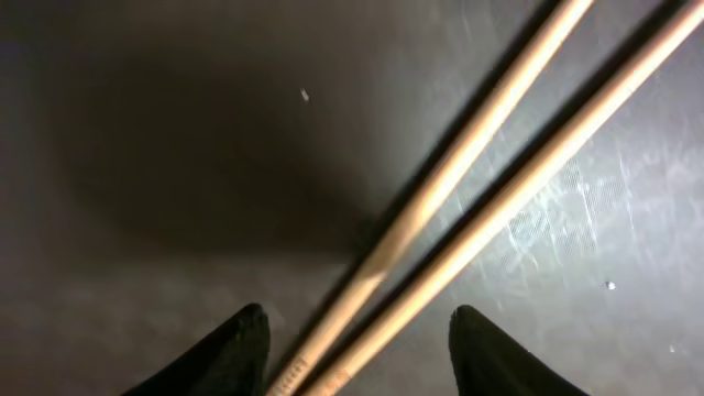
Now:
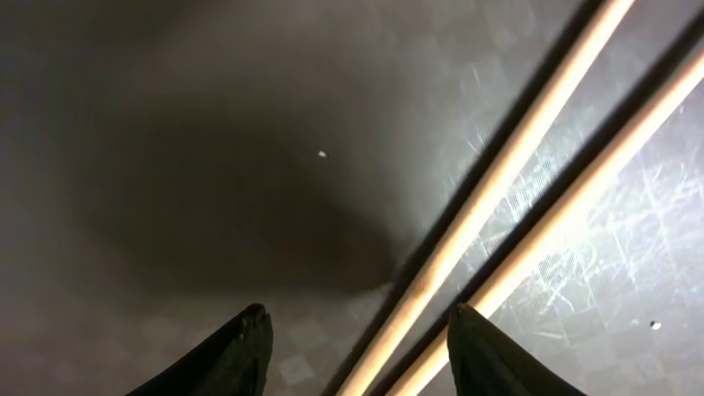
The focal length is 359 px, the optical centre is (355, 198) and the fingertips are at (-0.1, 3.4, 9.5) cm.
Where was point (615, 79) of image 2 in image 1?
[600, 38]
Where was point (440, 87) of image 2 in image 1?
[428, 36]
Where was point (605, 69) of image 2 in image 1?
[591, 28]
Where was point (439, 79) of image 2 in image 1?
[428, 27]
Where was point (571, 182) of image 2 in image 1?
[547, 140]
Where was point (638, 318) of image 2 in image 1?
[596, 279]
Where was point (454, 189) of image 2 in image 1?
[435, 139]
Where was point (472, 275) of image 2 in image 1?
[445, 228]
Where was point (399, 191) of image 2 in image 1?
[379, 139]
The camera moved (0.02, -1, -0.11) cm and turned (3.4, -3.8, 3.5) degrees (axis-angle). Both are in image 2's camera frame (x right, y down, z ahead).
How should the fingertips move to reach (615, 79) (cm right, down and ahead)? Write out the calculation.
Match in image 1: (600, 38)
Lens distortion: small
Without the rotation = (600, 38) rotated by (-3.4, 3.8, -3.5) degrees = (619, 40)
Parallax in y = 40 - 79 = -39 px
Pixels from centre = 40 - 198 = -158 px
Depth = (focal length · move down - pixels from centre · move ahead) / parallax = (359 · (-1) - (-158) · (-0.11)) / (-39) = (-359 - 17.38) / (-39) = -376.38 / (-39) = 9.7 cm
Right of the camera = (x - centre x) · depth / focal length = (615 - 355) · 9.7 / 359 = 7.0 cm
Down from the camera = (y - centre y) · depth / focal length = (79 - 198) · 9.7 / 359 = -3.2 cm
From the fingertips = (right, down, depth) - fingertips = (7.0, -3.2, 9.7) - (-0.1, 3.4, 9.5) = (7.1, -6.6, 0.2) cm
If I closed now, would that point be between the fingertips? no
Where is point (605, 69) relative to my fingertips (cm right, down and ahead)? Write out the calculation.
Match in image 1: (591, 28)
Lens distortion: small
Without the rotation = (591, 28) rotated by (-3.4, 3.8, -3.5) degrees = (609, 31)
Parallax in y = 31 - 69 = -38 px
Pixels from centre = 31 - 198 = -167 px
Depth = (focal length · move down - pixels from centre · move ahead) / parallax = (359 · (-1) - (-167) · (-0.11)) / (-38) = (-359 - 18.37) / (-38) = -377.37 / (-38) = 9.9 cm
Right of the camera = (x - centre x) · depth / focal length = (605 - 355) · 9.9 / 359 = 6.9 cm
Down from the camera = (y - centre y) · depth / focal length = (69 - 198) · 9.9 / 359 = -3.6 cm
From the fingertips = (right, down, depth) - fingertips = (6.9, -3.6, 9.9) - (-0.1, 3.4, 9.5) = (7.0, -7.0, 0.4) cm
If I closed now, would that point be between the fingertips? no
